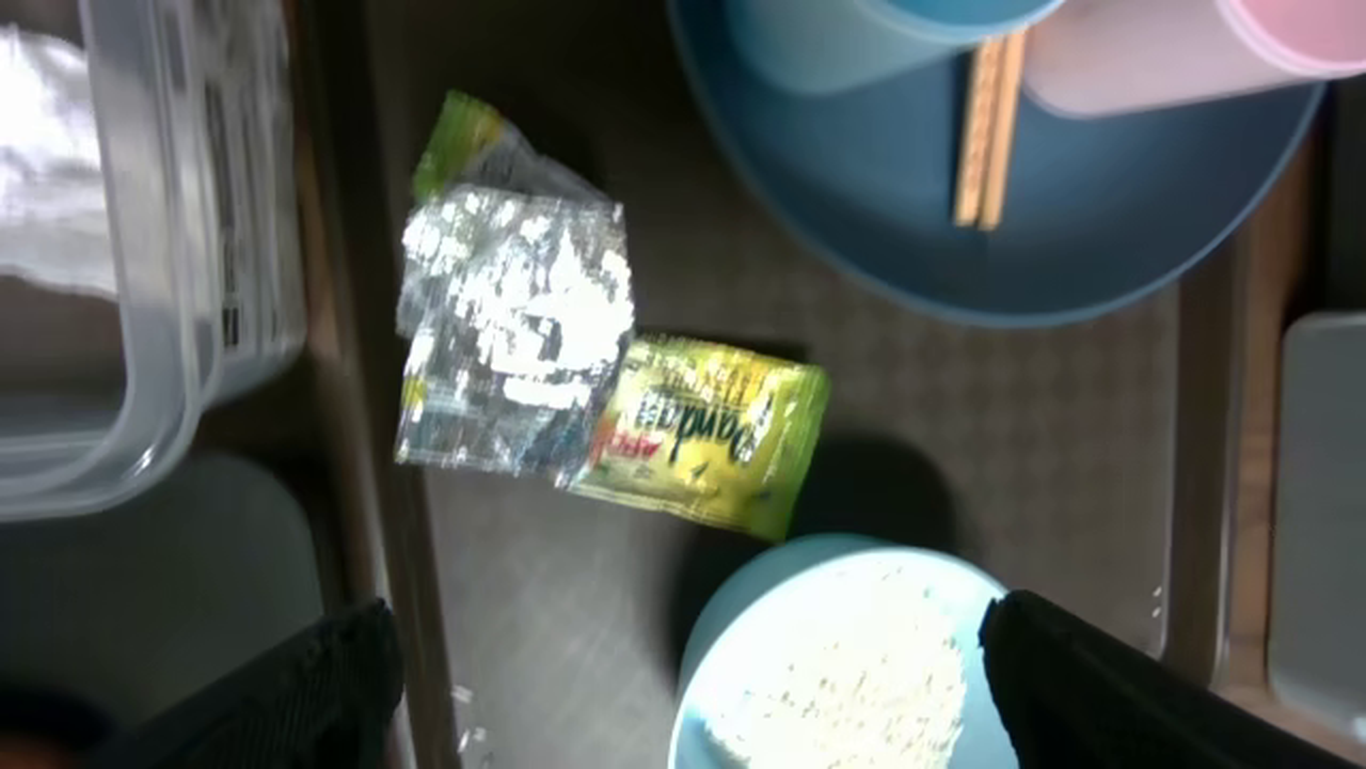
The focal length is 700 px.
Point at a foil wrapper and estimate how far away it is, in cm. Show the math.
Pixel: (515, 306)
Edges: (398, 320), (624, 348)
Size in the image = √((624 - 398)² + (348 - 320)²) = 228 px
True size ≈ 6.4 cm
Depth = focal length × true size / size in the image = 700 × 6.4 / 228 = 19.6 cm
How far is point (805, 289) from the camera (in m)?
0.228
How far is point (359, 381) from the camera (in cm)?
19.9
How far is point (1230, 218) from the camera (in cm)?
19.9
